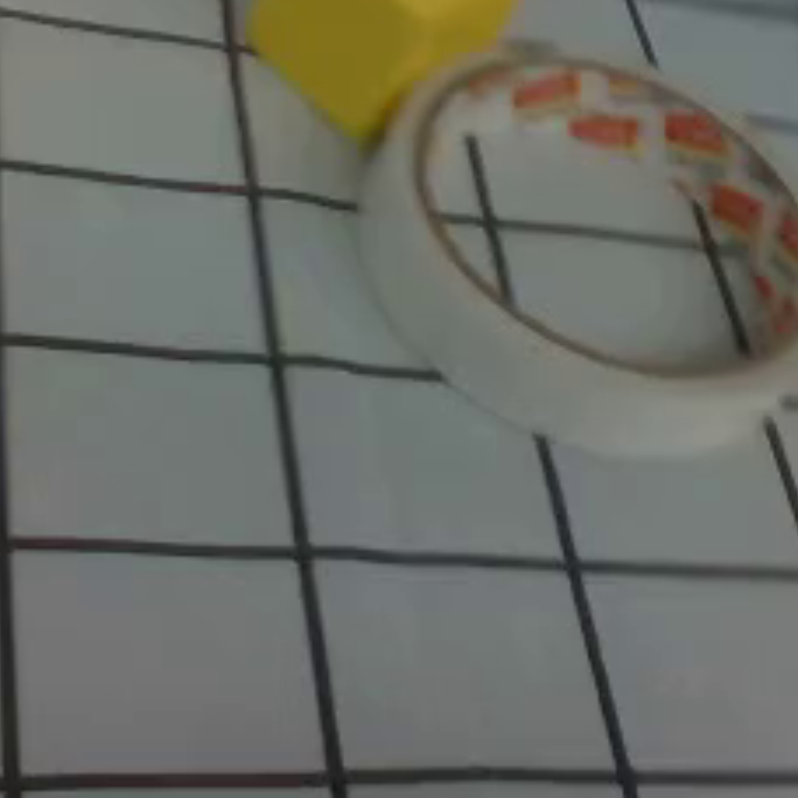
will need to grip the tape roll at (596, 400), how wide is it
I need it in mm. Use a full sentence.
In reality, the tape roll at (596, 400) is 83 millimeters wide.
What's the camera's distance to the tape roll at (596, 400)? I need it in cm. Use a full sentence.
In this image, the depth of the tape roll at (596, 400) is roughly 35.3 centimeters.
